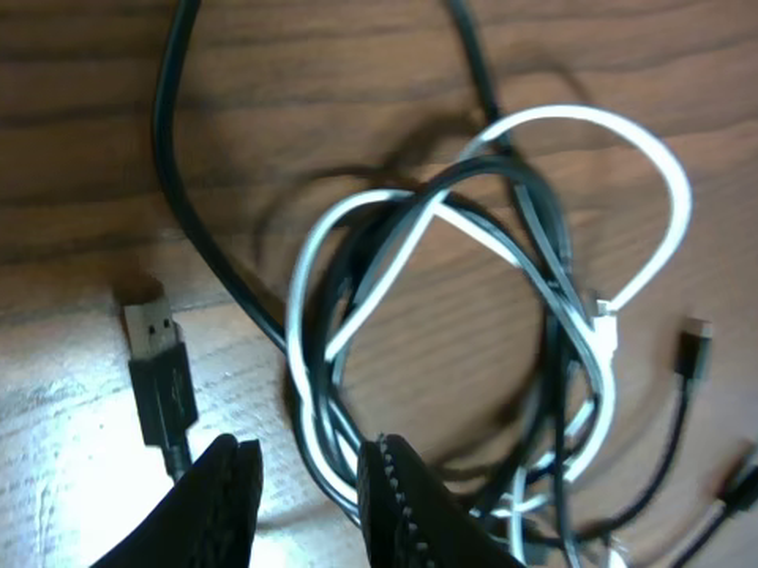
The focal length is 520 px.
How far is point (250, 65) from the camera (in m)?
0.122
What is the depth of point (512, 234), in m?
0.165
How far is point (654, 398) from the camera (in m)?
0.223
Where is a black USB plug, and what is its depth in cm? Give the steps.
Pixel: (158, 363)
Edges: (134, 395), (191, 384)
Size in pixels = √((191 − 134)² + (395 − 384)²) = 58 px
True size ≈ 1.4 cm
Distance = focal length × true size / size in pixels = 520 × 1.4 / 58 = 12.6 cm
